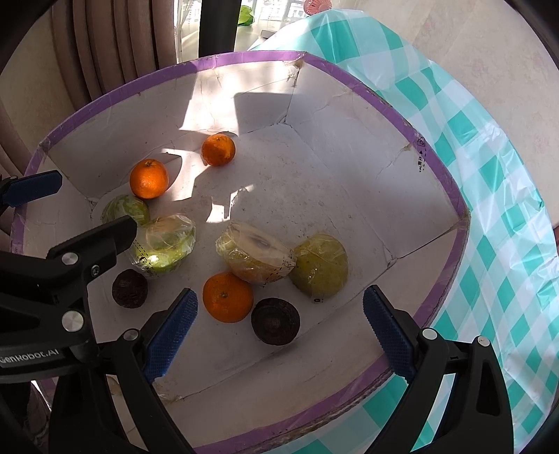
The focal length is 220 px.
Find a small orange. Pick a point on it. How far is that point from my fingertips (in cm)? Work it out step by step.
Where the fingertips would meet: pixel (282, 291), depth: about 12.9 cm
Small orange: pixel (227, 297), depth: about 15.1 cm
Forward = object depth - fingertip depth = 15.1 - 12.9 = 2.2 cm
Right of the fingertips: about -4.0 cm
Down from the fingertips: about 1.1 cm
Distance = sqrt(forward^2 + right^2 + down^2) = sqrt(2.2^2 + (-4.0)^2 + 1.1^2) = 4.7 cm
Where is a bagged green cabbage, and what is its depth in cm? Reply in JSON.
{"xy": [166, 240], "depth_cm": 15.0}
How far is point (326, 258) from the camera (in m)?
0.18
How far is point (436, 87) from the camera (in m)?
0.27
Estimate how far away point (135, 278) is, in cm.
15.6
